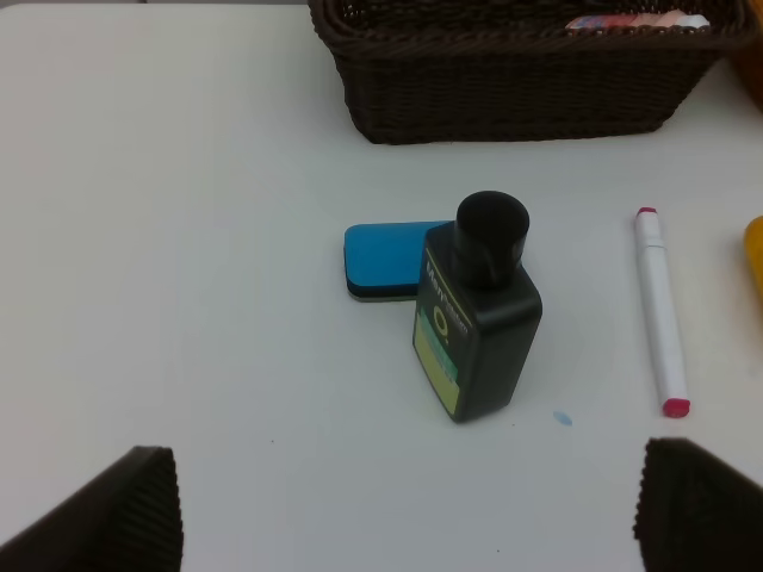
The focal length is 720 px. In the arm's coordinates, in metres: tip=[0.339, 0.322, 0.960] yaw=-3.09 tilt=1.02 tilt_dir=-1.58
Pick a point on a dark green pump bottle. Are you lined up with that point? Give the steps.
Dark green pump bottle: pixel (476, 321)
Spot straight below the gripper: below the image
Error right in the image ≈ 0.051 m
Error up in the image ≈ 0.128 m
Image right, in the arm's axes = (cos(yaw), sin(yaw)) = (cos(-3.09), sin(-3.09)) = (-0.999, -0.052)
Image up, in the arm's axes = (-sin(yaw), cos(yaw)) = (0.052, -0.999)
Move = error right × image right + error up × image up = 0.051 × (-0.999, -0.052) + 0.128 × (0.052, -0.999) = (-0.044, -0.131) m
New position = tip + move = (0.339, 0.322) + (-0.044, -0.131) = (0.295, 0.191) m
Length of the move = √((-0.044)² + (-0.131)²) = 0.138 m
Lined up (within 0.02 m)? 0.138 ≥ 0.02, so no
